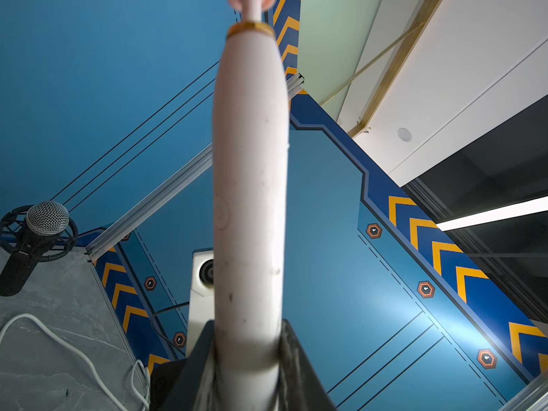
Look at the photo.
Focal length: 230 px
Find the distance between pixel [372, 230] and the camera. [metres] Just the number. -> 0.726
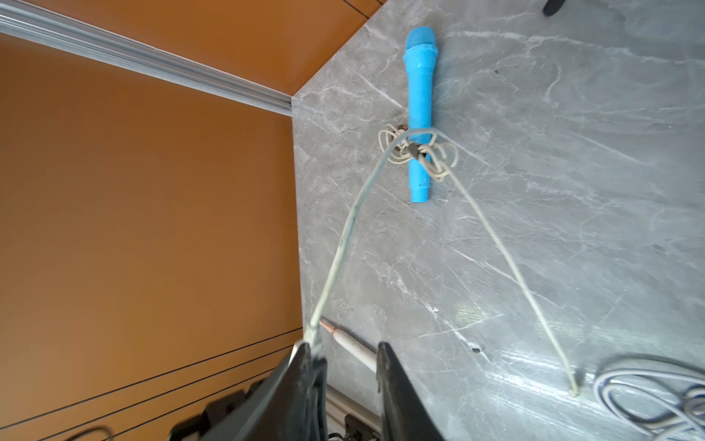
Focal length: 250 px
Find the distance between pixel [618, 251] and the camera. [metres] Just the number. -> 0.232
